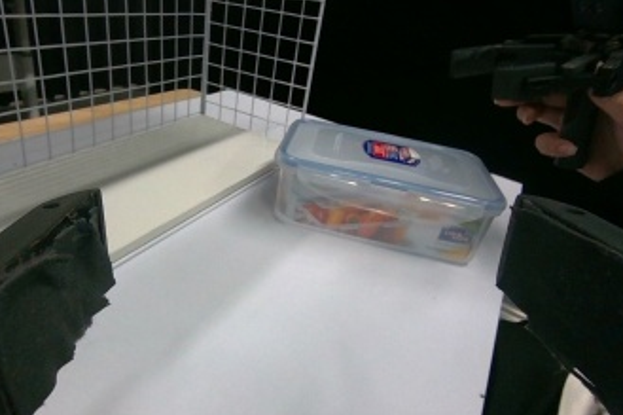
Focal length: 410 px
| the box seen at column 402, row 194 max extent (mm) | 178 |
